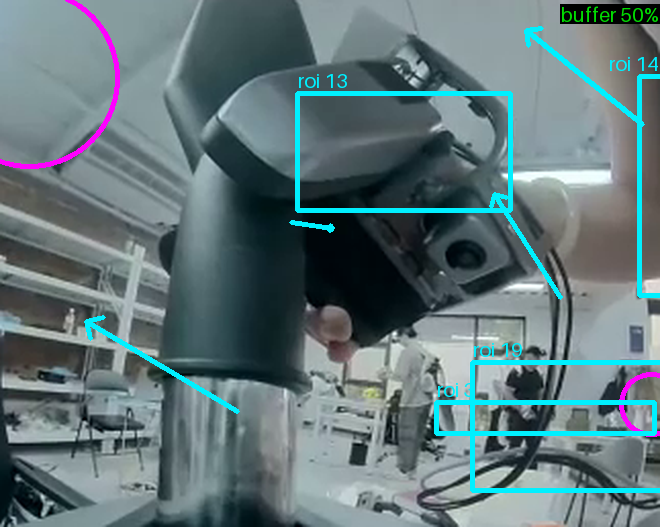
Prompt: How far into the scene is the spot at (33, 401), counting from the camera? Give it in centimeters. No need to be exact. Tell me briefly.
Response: Roughly 180 centimeters from the viewpoint.

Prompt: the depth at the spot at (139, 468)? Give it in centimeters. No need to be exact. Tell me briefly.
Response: About 184 centimeters.

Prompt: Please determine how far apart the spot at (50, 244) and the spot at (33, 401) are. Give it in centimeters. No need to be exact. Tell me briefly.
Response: Best guess: 159 centimeters.

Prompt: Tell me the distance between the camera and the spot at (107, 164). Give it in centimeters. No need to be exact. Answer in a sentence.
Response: It's about 246 centimeters away.

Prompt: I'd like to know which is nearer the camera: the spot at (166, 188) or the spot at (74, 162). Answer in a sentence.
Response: The nearer one is the spot at (74, 162).

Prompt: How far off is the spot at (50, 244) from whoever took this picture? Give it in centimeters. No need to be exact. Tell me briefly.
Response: Estimated at 220 centimeters.

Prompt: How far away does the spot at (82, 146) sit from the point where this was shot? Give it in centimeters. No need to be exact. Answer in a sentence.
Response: It's about 231 centimeters away.

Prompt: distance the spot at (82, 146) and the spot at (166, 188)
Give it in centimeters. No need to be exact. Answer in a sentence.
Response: It's about 99 centimeters.

